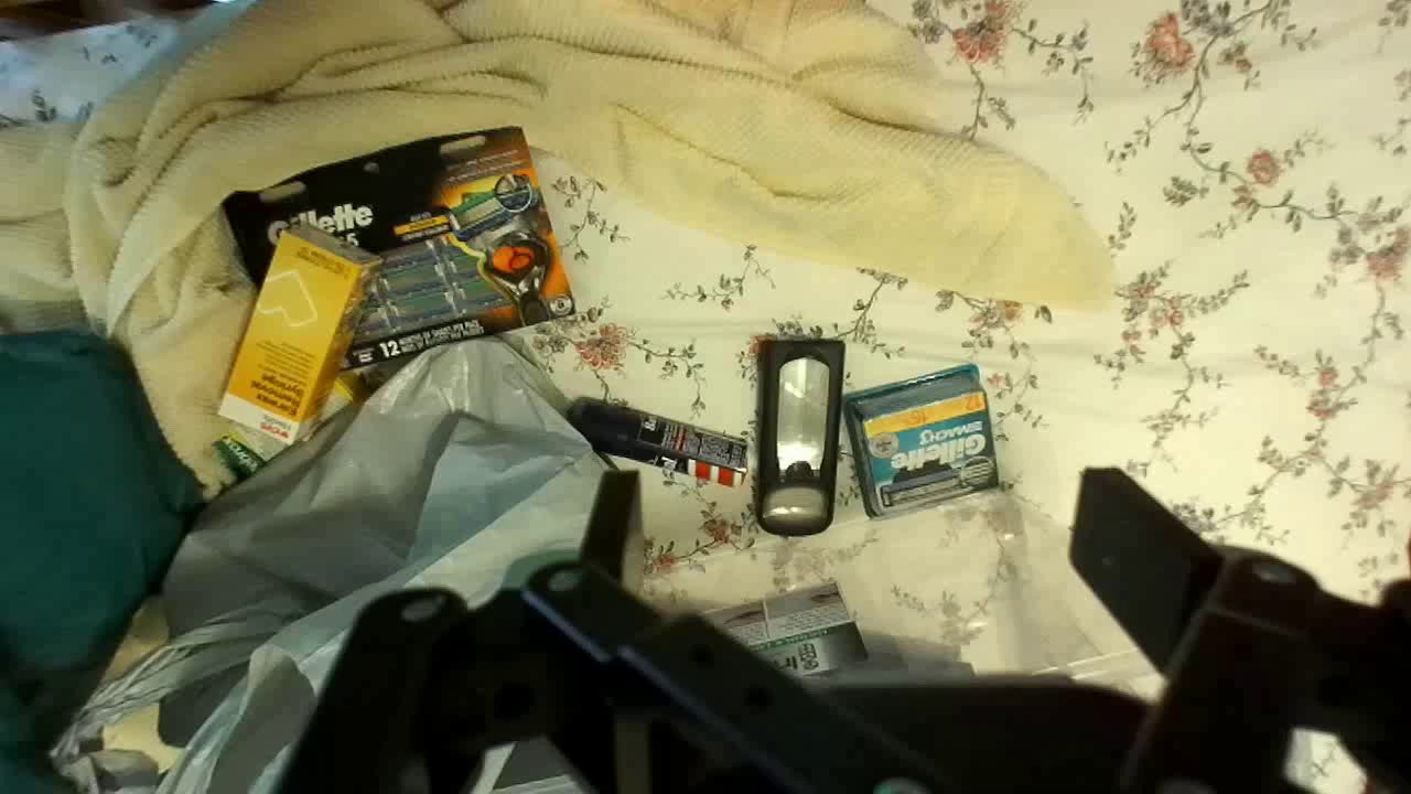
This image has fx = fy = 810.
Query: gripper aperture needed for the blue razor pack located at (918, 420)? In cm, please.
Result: 9.9 cm
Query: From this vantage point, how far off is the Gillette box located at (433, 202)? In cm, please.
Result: 53.1 cm
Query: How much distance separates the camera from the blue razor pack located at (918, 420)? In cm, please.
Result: 57.0 cm
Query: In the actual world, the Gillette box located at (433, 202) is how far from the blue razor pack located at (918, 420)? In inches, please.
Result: 14.2 in
